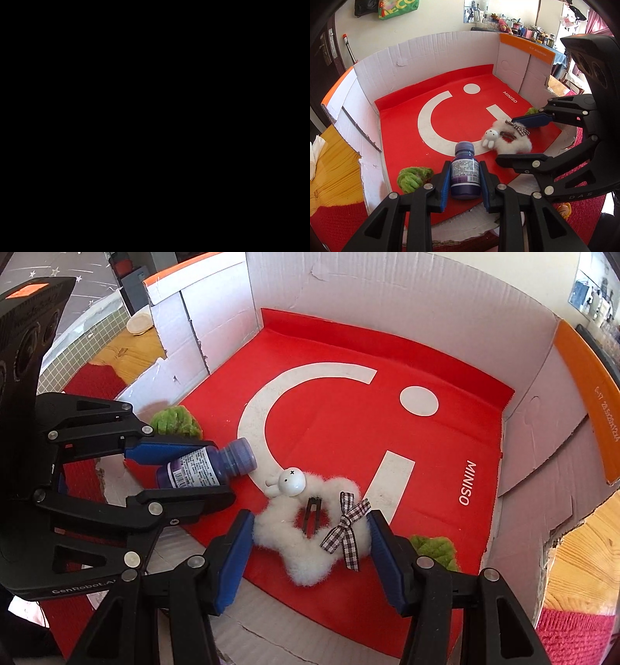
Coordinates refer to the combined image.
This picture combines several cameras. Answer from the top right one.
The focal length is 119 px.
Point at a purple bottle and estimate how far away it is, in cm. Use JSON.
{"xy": [465, 172], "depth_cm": 9.7}
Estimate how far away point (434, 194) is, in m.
0.074
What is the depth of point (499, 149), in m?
0.127
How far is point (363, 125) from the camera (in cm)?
10.4
